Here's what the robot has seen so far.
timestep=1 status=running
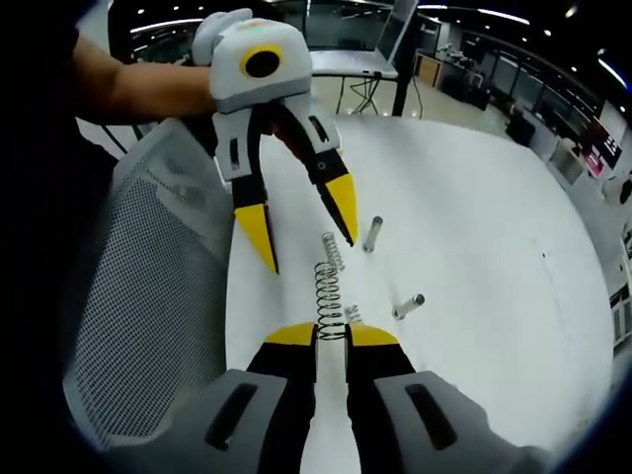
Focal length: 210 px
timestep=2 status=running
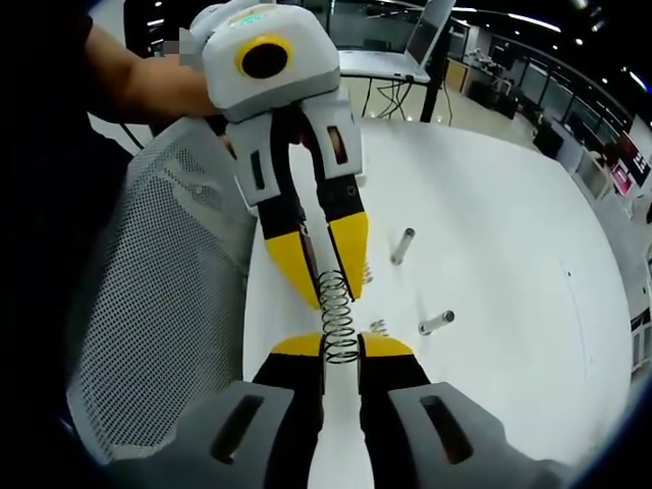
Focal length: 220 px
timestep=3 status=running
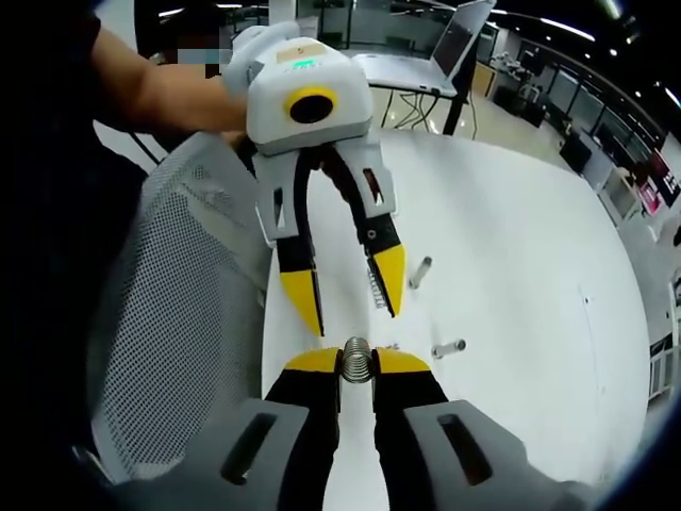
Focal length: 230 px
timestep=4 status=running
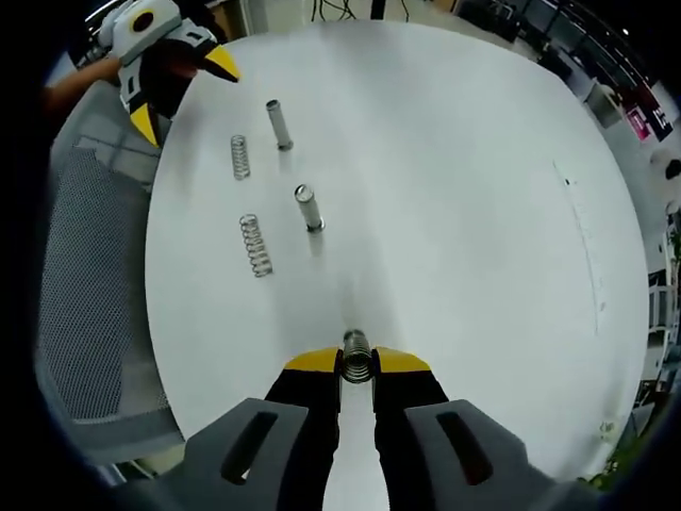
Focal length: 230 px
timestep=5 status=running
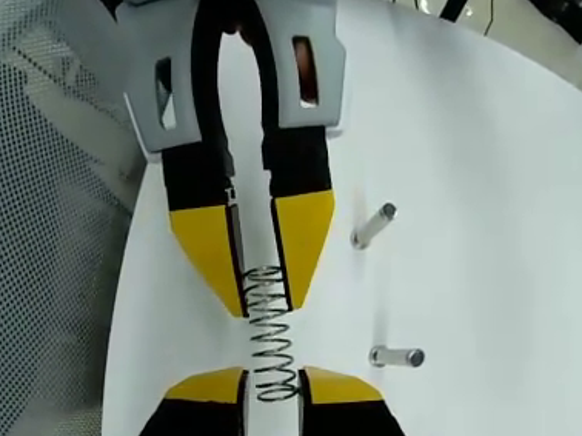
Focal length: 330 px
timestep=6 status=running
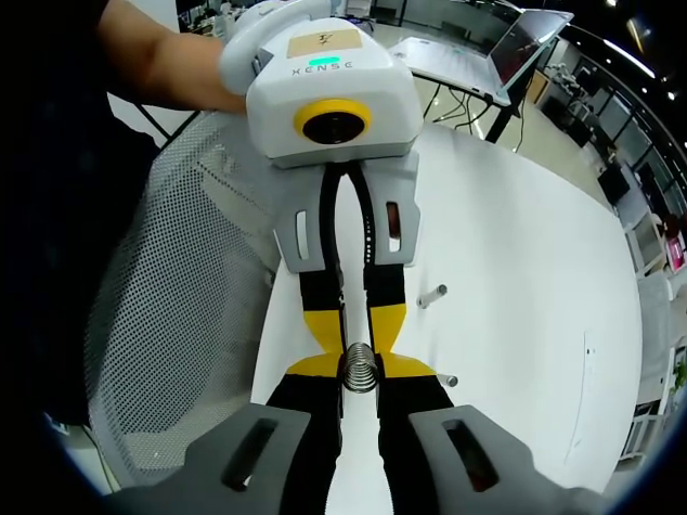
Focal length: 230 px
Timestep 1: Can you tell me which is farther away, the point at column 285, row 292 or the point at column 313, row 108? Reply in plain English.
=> the point at column 285, row 292
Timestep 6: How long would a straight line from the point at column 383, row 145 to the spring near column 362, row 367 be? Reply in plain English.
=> Best guess: 0.105 metres.
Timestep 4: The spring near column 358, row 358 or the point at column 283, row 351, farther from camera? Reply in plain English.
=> The point at column 283, row 351 is farther.
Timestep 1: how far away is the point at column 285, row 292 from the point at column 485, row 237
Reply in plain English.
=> Looks like 0.332 metres.
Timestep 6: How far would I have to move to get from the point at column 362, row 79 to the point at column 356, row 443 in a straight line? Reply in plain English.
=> Somewhere around 0.294 metres.
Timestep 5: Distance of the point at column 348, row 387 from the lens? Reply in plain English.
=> The depth is 0.089 metres.
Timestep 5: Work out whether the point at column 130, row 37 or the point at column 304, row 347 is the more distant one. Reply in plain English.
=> The point at column 304, row 347.
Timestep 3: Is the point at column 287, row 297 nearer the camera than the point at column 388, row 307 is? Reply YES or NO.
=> NO
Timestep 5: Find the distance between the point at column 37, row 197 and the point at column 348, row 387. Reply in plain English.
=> Best guess: 0.228 metres.
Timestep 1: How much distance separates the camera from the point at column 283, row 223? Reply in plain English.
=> It's roughly 0.291 metres from the lens.
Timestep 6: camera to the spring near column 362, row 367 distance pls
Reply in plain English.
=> Looks like 0.103 metres.
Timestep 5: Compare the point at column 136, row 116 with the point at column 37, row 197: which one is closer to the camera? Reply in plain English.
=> That's the point at column 136, row 116.
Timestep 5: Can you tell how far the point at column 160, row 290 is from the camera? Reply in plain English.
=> Approximately 0.220 metres.
